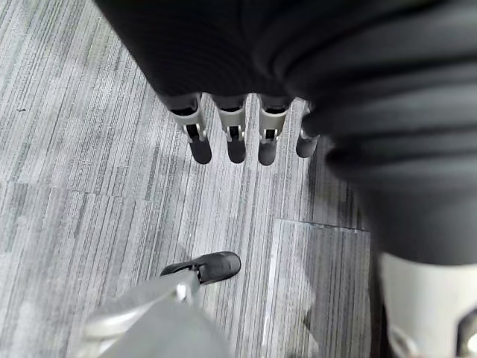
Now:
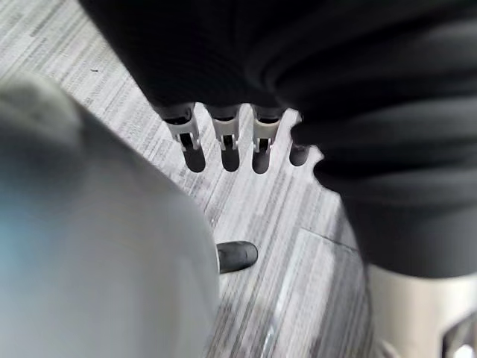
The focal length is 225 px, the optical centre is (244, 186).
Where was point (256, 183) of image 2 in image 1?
[223, 187]
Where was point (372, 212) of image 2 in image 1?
on the gripper
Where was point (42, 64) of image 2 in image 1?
out of view
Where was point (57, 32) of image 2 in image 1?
out of view
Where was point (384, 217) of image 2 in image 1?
on the gripper
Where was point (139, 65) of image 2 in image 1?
on the gripper
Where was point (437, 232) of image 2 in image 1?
on the gripper
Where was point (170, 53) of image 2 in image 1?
on the gripper
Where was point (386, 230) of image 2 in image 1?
on the gripper
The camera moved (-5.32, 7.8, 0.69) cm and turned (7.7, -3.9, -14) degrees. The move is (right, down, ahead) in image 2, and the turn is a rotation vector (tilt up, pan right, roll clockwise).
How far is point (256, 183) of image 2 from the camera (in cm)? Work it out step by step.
Match in image 1: (223, 187)
Lens distortion: small
With the camera's turn undone = (223, 187) rotated by (-7.7, 3.9, 14) degrees = (235, 214)
Parallax in y = 214 - 183 = 31 px
Pixels from centre = 214 - 186 = 28 px
Depth = (focal length * move down - pixels from centre * move ahead) / parallax = (225 * 7.8 - 28 * 0.69) / 31 = (1755 - 19.32) / 31 = 1735.68 / 31 = 56.0 cm
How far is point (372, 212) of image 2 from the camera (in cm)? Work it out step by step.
Match in image 1: it moves with the camera, so can't triangulate
Depth by eye ~ 6.7 cm
